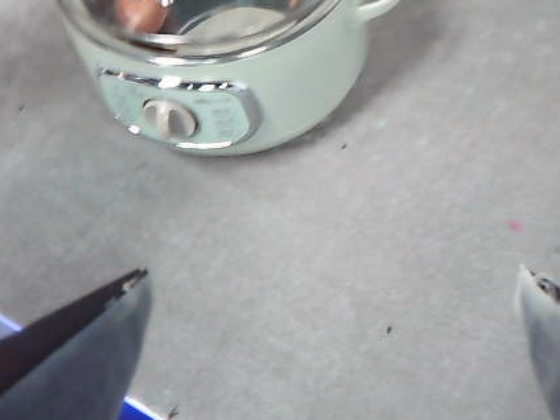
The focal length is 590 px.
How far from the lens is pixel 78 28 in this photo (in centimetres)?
44.7

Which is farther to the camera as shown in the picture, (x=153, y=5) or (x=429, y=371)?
(x=153, y=5)

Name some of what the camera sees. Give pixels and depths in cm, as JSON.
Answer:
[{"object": "bare grey tabletop", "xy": [547, 93], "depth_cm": 51.2}]

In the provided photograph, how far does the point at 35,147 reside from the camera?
1.792ft

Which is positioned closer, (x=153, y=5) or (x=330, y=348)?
(x=330, y=348)

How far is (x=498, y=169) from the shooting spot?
0.48 metres

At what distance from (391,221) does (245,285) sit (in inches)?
4.99

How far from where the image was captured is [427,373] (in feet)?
1.39

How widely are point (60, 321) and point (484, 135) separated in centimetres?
45.8

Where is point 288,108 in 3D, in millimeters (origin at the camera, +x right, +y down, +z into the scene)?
(6, -78, 458)

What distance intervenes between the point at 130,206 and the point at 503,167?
31.4 centimetres

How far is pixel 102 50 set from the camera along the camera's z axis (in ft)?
1.43

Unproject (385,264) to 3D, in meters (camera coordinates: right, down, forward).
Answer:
(0.082, 0.043, 0.462)

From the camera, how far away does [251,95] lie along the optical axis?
0.43m

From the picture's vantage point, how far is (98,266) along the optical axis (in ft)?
1.61

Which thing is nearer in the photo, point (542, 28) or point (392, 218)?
point (392, 218)

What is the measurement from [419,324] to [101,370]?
14.10 inches

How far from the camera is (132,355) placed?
0.13 meters
